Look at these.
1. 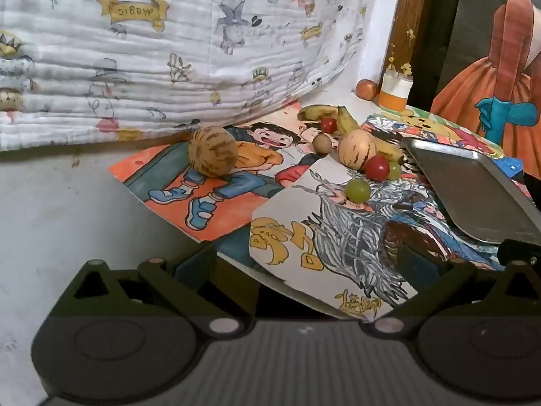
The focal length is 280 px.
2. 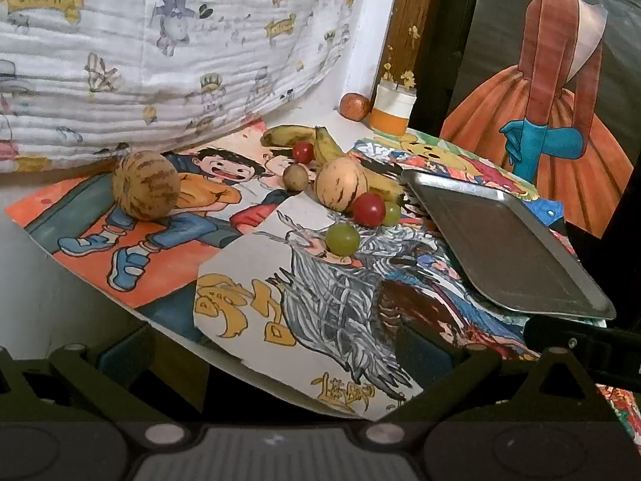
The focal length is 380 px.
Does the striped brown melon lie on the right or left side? left
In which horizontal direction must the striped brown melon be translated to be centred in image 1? left
